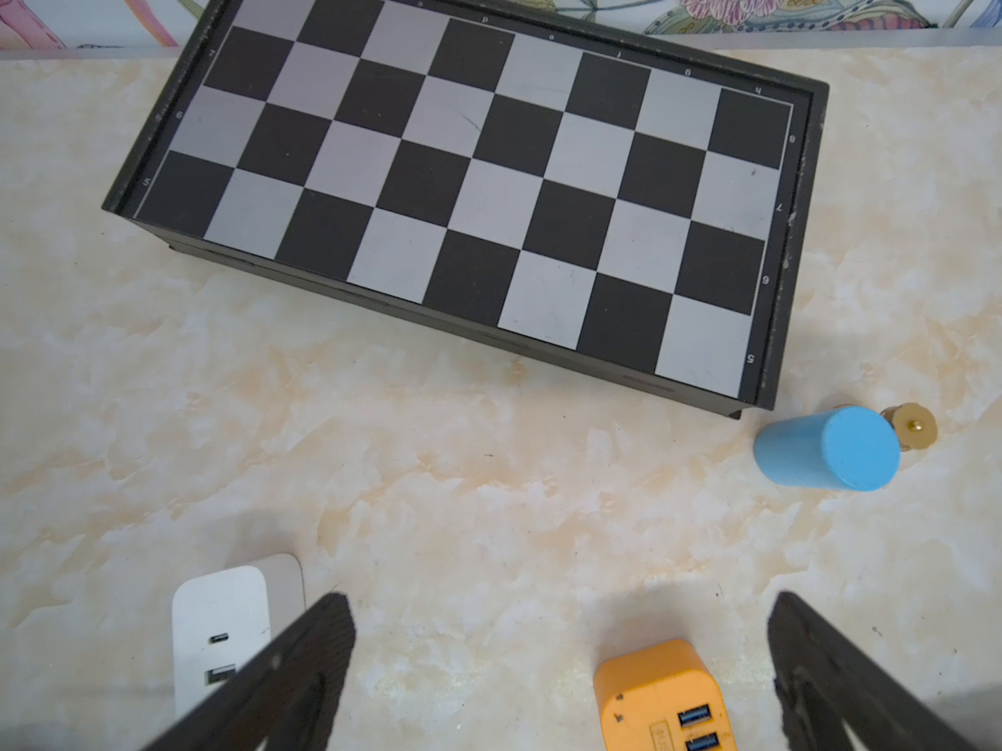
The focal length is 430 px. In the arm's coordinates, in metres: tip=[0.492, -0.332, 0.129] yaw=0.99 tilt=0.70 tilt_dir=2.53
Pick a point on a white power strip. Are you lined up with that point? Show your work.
White power strip: at (219, 626)
Where the gripper would land if lowered straight down: (557, 547)
Error right in the picture ≈ -0.140 m
Error up in the picture ≈ -0.026 m
Picture right, in the arm's axes = (cos(yaw), sin(yaw)) = (cos(0.99), sin(0.99)) = (0.549, 0.836)
Picture up, in the arm's axes = (-sin(yaw), cos(yaw)) = (-0.836, 0.549)
Move = error right × picture right + error up × picture up = -0.140 × (0.549, 0.836) + (-0.026) × (-0.836, 0.549) = (-0.055, -0.131) m
Target = tip + move = (0.492, -0.332) + (-0.055, -0.131) = (0.437, -0.463) m
Length of the move = √((-0.055)² + (-0.131)²) = 0.142 m
Lined up (within 0.02 m)? 0.142 ≥ 0.02, so no
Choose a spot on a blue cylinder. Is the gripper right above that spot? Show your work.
Blue cylinder: at (823, 450)
Where the gripper would land if lowered straight down: (557, 547)
Error right in the picture ≈ 0.097 m
Error up in the picture ≈ 0.038 m
Picture right, in the arm's axes = (cos(yaw), sin(yaw)) = (cos(0.99), sin(0.99)) = (0.549, 0.836)
Picture up, in the arm's axes = (-sin(yaw), cos(yaw)) = (-0.836, 0.549)
Move = error right × picture right + error up × picture up = 0.097 × (0.549, 0.836) + 0.038 × (-0.836, 0.549) = (0.021, 0.102) m
Target = tip + move = (0.492, -0.332) + (0.021, 0.102) = (0.513, -0.230) m
Length of the move = √(0.021² + 0.102²) = 0.104 m
Lined up (within 0.02 m)? 0.104 ≥ 0.02, so no
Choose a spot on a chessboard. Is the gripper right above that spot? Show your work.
Chessboard: at (471, 179)
Where the gripper would land if lowered straight down: (557, 547)
Error right in the picture ≈ -0.041 m
Error up in the picture ≈ 0.159 m
Picture right, in the arm's axes = (cos(yaw), sin(yaw)) = (cos(0.99), sin(0.99)) = (0.549, 0.836)
Picture up, in the arm's axes = (-sin(yaw), cos(yaw)) = (-0.836, 0.549)
Move = error right × picture right + error up × picture up = -0.041 × (0.549, 0.836) + 0.159 × (-0.836, 0.549) = (-0.155, 0.053) m
Target = tip + move = (0.492, -0.332) + (-0.155, 0.053) = (0.337, -0.279) m
Length of the move = √((-0.155)² + 0.053²) = 0.164 m
Lined up (within 0.02 m)? 0.164 ≥ 0.02, so no
